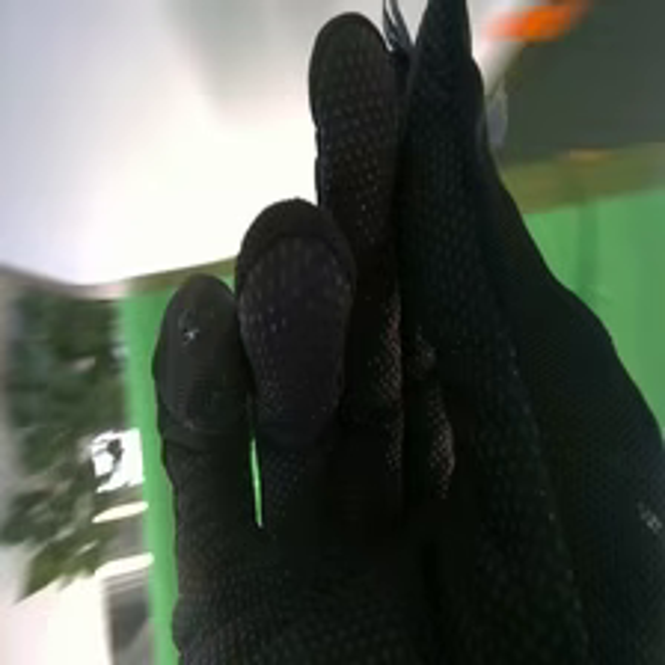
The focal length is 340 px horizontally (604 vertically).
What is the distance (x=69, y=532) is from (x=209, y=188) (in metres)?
3.10

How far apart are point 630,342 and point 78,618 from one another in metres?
3.75

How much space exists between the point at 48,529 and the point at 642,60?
10.758ft

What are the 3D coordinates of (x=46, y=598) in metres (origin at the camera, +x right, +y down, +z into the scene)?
(-2.184, 1.135, 2.510)

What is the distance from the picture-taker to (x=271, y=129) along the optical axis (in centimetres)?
16.3

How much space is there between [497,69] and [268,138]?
110mm

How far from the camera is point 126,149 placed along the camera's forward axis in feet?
0.52

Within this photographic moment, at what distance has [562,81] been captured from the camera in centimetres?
17.4

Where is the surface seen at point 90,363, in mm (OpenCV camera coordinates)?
(-1849, 141, 2508)

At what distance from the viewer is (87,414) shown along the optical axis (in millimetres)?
2496

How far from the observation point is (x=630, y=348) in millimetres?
1073

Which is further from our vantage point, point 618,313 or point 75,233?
point 618,313

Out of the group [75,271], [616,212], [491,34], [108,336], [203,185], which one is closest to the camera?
[491,34]

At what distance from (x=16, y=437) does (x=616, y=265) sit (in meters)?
3.42

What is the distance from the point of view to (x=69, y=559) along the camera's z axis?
8.122 feet

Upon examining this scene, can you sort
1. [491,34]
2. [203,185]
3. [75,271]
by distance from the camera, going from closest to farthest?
[491,34] → [203,185] → [75,271]

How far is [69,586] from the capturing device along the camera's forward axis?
99.83 inches

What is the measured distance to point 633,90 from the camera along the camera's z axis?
19.6 cm

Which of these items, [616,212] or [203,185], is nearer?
[203,185]

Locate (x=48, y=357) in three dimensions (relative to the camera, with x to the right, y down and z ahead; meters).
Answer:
(-2.047, 0.109, 2.372)

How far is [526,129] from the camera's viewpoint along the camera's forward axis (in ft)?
0.68

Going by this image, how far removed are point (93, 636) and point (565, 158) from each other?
12.504ft

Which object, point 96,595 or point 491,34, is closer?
point 491,34
